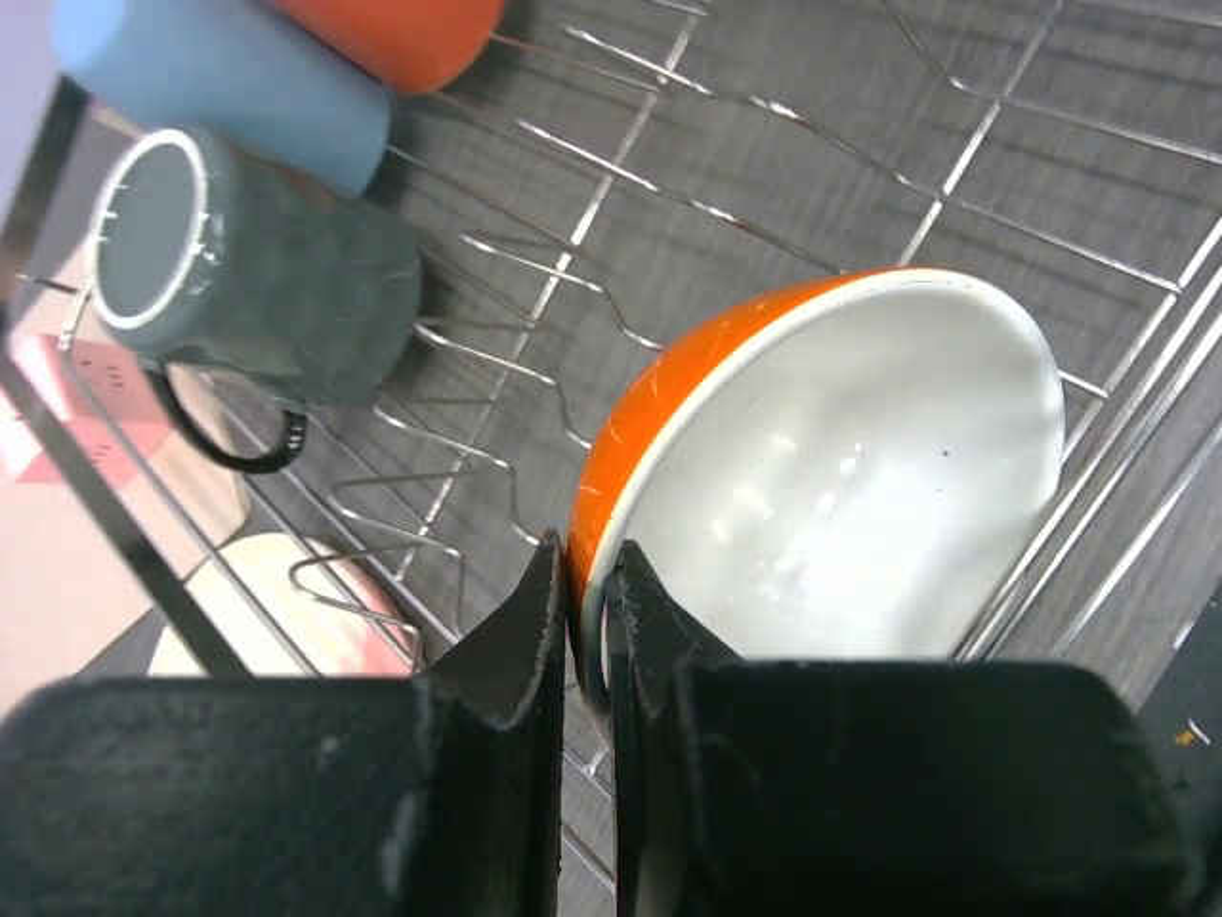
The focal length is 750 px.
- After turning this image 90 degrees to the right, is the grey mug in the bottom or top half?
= top
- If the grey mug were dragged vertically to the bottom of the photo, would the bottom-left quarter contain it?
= yes
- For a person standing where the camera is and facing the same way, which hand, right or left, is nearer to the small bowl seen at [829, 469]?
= right
